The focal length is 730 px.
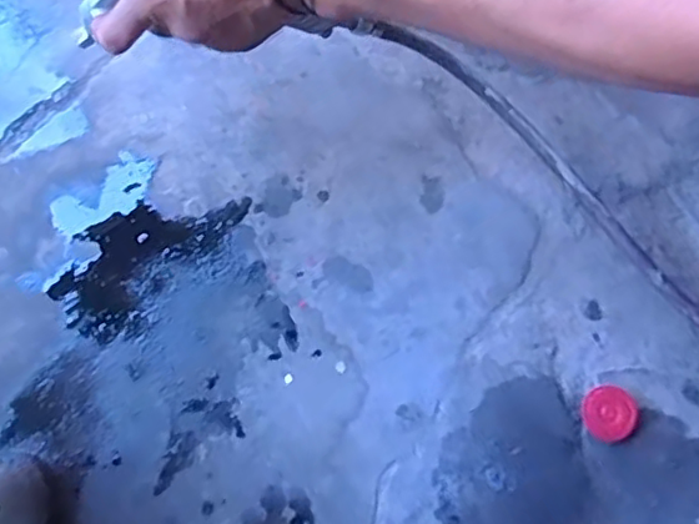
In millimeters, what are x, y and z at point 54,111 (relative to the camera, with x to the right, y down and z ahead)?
(-250, -128, 594)

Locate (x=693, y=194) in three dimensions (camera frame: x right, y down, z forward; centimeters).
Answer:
(26.9, -5.5, 58.4)

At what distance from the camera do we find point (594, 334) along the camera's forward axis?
56.2 centimetres

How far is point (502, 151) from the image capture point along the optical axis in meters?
0.578

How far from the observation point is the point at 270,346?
0.556m

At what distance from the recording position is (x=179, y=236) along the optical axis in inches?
22.45

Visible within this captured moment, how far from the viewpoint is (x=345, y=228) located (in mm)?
569

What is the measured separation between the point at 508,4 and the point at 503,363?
29.6cm

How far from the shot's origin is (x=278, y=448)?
543 mm

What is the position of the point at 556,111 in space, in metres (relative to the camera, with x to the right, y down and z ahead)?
(0.162, -0.120, 0.576)

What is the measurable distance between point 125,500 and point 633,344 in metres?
0.396

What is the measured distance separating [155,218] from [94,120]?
0.339ft

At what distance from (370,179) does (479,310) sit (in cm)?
13.2

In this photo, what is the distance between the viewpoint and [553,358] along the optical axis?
558 mm

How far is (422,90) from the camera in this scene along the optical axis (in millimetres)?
590

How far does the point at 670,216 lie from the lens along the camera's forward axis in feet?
1.918

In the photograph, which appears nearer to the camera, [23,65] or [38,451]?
[38,451]

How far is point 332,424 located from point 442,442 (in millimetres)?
81

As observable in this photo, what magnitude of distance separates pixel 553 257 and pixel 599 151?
0.095 meters
